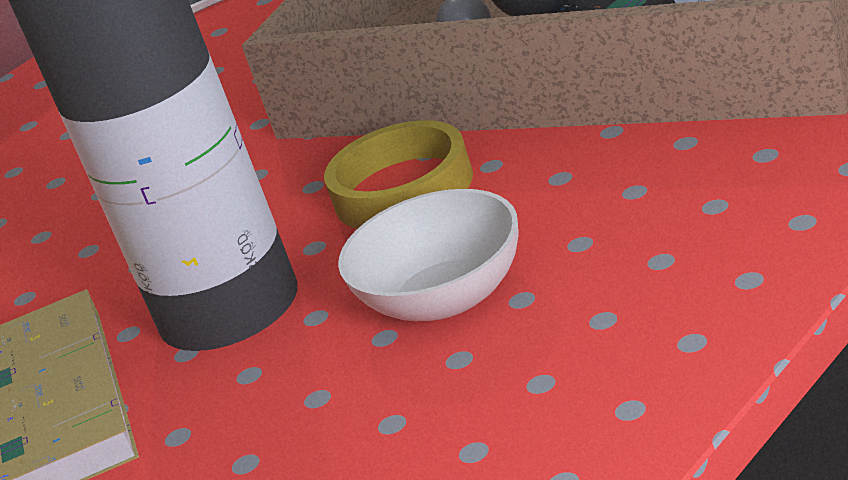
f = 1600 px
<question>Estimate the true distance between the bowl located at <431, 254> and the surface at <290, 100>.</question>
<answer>22.8 cm</answer>
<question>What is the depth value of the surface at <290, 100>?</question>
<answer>110.2 cm</answer>
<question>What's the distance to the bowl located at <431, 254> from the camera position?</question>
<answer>92.4 cm</answer>
